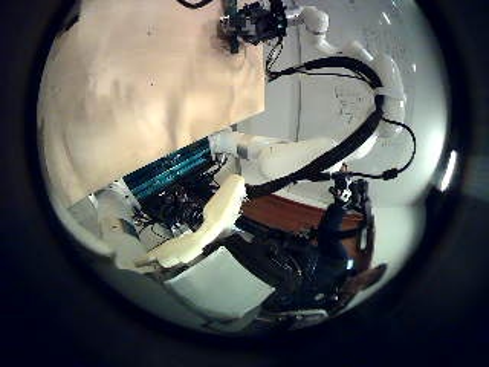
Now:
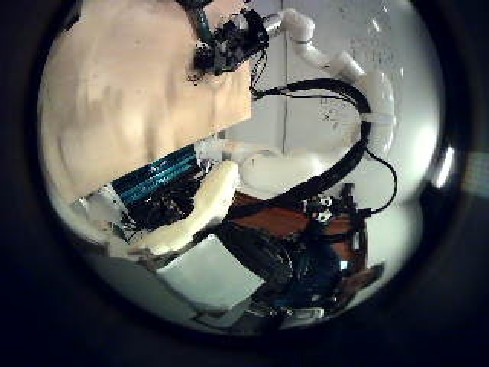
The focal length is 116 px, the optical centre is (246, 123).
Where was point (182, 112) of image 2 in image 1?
[198, 103]
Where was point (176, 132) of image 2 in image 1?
[192, 124]
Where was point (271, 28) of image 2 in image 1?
[290, 17]
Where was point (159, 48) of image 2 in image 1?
[173, 36]
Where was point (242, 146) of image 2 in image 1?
[257, 139]
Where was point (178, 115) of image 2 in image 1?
[193, 106]
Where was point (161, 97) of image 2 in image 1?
[176, 87]
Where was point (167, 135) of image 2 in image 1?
[182, 127]
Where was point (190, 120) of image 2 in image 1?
[206, 111]
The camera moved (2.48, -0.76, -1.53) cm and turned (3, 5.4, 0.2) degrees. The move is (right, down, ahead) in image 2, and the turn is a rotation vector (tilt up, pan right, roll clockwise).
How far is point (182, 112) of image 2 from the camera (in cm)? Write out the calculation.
Same point in image 1: (198, 103)
Lens distortion: too large to triangulate
Depth ≈ 33.5 cm
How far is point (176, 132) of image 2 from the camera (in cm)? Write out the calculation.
Same point in image 1: (192, 124)
Lens distortion: too large to triangulate
Depth ≈ 32.2 cm
